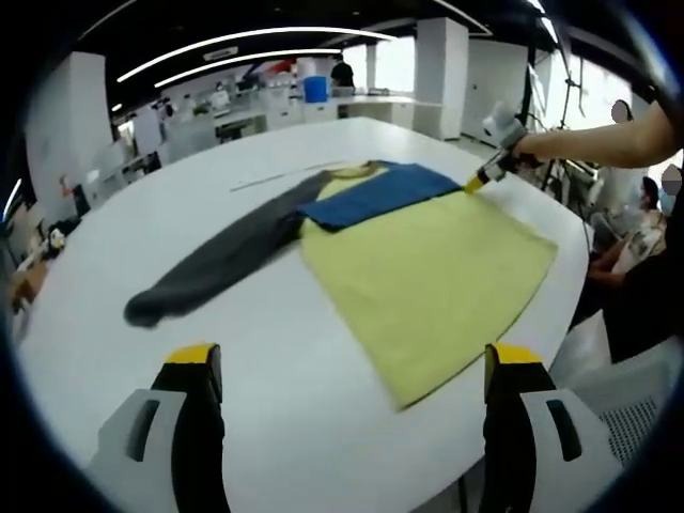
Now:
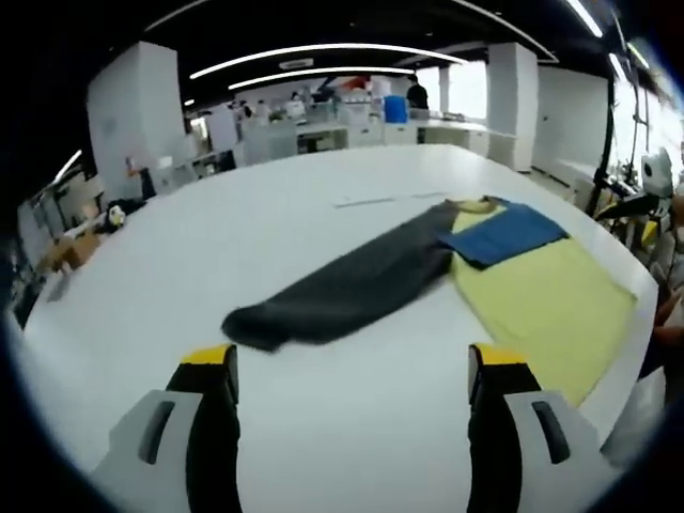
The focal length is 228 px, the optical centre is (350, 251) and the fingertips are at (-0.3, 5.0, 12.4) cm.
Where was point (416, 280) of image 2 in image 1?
[262, 250]
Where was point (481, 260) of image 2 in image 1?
[333, 222]
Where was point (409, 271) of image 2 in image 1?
[259, 243]
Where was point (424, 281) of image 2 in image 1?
[270, 250]
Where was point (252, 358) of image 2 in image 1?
[141, 335]
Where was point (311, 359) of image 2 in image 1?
[178, 329]
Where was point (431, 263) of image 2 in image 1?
[279, 232]
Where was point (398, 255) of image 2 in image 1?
[254, 229]
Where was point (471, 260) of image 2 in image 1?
[322, 224]
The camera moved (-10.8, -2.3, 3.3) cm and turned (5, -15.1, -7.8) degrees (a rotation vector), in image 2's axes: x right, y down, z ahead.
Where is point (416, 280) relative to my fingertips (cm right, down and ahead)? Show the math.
Match in image 1: (262, 250)
Lens distortion: small
Without the rotation = (262, 250) rotated by (-5, 15.1, 7.8) degrees = (325, 262)
Parallax in x = 325 - 416 = -91 px
Pixels from centre = 325 - 350 = -25 px
Depth = (focal length × move right - pixels from centre × move ahead) / parallax = (228 × (-10.8) - (-25) × 3.3) / (-91) = (-2462.4 - (-82.5)) / (-91) = -2379.9 / (-91) = 26.2 cm
Right of the camera ≈ 7.8 cm
Down from the camera ≈ 3.5 cm
Offset = (right, down, depth) - fingertips = (7.8, 3.5, 26.2) - (-0.3, 5.0, 12.4) = (8.1, -1.5, 13.8) cm
Between the fingers? no
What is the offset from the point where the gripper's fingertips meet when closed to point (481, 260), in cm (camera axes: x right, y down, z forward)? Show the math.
Match in image 1: (333, 222)
Lens distortion: too large to triangulate
Depth ≈ 27.8 cm
Right of the camera ≈ 18.1 cm
Down from the camera ≈ 1.2 cm
Offset = (right, down, depth) - fingertips = (18.1, 1.2, 27.8) - (-0.3, 5.0, 12.4) = (18.4, -3.8, 15.4) cm
Between the fingers? no
